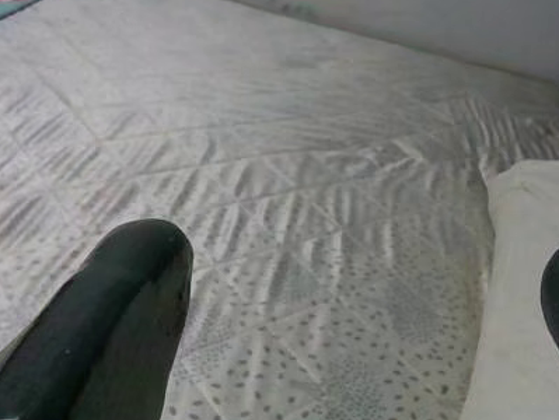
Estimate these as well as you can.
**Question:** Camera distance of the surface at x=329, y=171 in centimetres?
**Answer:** 86.6

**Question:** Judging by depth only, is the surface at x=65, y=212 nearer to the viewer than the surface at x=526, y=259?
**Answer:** No

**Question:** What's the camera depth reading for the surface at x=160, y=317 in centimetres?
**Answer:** 8.8

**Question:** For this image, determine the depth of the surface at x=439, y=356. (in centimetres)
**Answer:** 59.9

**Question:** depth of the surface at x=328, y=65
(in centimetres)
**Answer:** 122.6

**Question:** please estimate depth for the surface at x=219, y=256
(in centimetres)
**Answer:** 66.3

